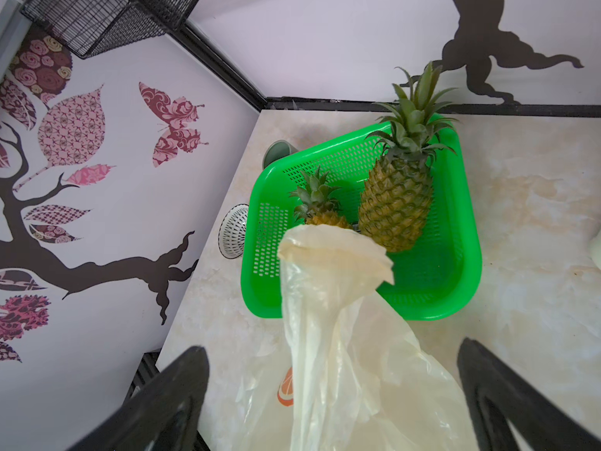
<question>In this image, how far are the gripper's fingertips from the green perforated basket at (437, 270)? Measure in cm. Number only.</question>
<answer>33.6</answer>
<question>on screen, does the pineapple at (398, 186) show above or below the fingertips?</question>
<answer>above</answer>
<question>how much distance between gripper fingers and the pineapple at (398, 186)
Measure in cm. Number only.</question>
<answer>26.4</answer>
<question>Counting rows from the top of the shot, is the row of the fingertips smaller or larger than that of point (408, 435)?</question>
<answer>smaller</answer>
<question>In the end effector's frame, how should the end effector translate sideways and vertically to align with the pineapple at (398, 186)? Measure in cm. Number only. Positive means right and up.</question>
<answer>(8.3, -3.6)</answer>
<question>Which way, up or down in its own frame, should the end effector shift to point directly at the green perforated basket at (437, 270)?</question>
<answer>down</answer>
